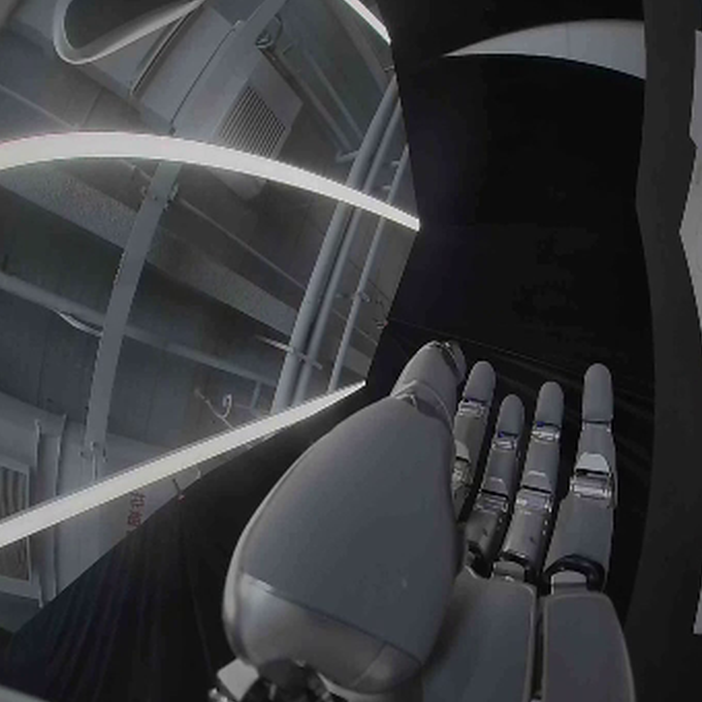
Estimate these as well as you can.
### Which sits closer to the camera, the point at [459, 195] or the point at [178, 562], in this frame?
The point at [178, 562]

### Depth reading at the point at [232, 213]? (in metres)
2.23 m

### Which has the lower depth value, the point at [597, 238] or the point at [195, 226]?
The point at [597, 238]

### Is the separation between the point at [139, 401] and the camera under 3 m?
Yes

